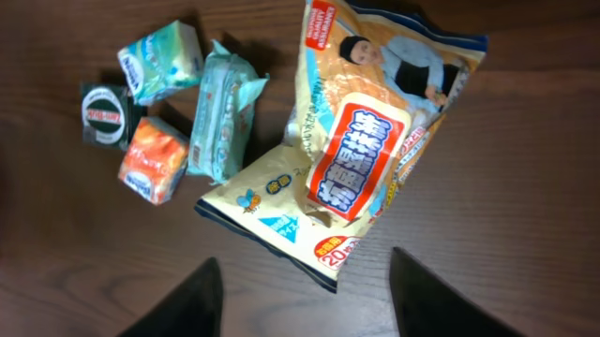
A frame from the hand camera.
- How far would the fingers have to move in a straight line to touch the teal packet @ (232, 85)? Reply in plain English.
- 17 centimeters in a straight line.
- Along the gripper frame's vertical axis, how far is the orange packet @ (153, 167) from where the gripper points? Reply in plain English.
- It's 5 centimeters down in the gripper's frame.
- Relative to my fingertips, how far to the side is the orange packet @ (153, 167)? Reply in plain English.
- Approximately 14 centimeters left.
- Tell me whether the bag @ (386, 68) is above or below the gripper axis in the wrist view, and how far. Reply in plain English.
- You need 5 centimeters up.
